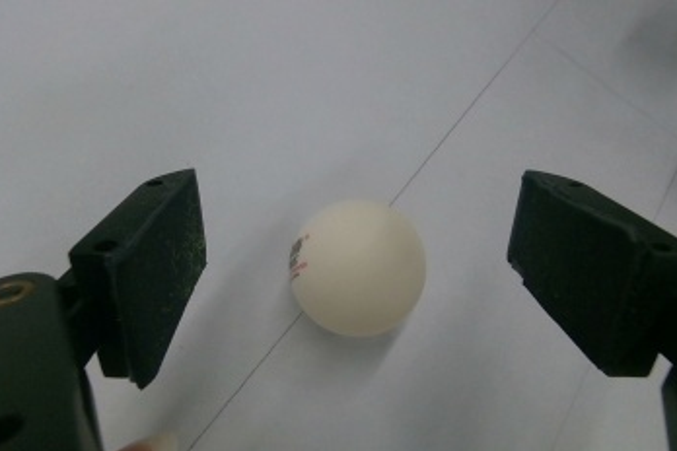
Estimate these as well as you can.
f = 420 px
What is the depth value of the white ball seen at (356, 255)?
108 mm

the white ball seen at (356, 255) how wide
37 mm

